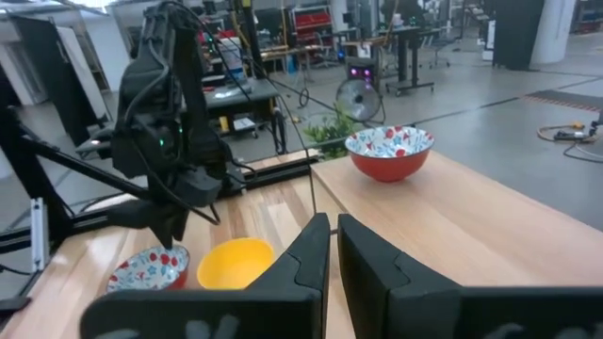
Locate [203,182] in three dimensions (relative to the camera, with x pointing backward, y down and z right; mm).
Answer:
(-465, 16, -150)

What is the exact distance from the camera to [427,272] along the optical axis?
64 millimetres

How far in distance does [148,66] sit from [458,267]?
1.483 ft

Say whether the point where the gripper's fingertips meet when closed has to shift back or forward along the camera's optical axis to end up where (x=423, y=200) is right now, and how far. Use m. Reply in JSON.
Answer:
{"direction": "forward", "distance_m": 0.267}

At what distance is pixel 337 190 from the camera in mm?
425

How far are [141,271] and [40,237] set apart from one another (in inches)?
11.28

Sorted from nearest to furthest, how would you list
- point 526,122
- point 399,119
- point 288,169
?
point 288,169 < point 526,122 < point 399,119

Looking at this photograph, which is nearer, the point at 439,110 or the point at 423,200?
the point at 423,200

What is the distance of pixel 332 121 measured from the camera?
77.9cm

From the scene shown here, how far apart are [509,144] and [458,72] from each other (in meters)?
3.15

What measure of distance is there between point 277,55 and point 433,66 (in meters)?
2.99

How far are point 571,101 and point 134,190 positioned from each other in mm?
4750

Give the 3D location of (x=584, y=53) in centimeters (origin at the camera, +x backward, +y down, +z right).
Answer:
(-528.5, -205.6, 488.2)

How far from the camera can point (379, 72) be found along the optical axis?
4865mm

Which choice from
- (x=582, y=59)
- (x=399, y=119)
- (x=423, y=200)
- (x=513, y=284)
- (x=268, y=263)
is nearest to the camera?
(x=513, y=284)

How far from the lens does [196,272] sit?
52.6cm

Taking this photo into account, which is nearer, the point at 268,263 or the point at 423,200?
the point at 423,200

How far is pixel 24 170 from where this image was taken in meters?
0.61

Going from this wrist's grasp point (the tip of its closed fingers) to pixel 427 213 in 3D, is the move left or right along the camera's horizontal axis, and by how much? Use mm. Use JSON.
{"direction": "right", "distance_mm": 132}

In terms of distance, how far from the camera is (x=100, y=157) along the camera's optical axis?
1097 millimetres

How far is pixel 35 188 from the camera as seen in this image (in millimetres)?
624

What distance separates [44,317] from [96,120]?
3847 millimetres

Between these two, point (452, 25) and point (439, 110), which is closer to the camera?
point (439, 110)

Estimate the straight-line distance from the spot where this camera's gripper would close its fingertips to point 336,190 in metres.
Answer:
0.32

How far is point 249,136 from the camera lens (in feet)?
11.99

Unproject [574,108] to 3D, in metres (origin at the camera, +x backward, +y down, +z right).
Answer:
(-3.424, -0.709, 3.053)

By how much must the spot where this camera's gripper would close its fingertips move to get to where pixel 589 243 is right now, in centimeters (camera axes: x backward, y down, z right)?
(-16.8, 4.7, 25.0)
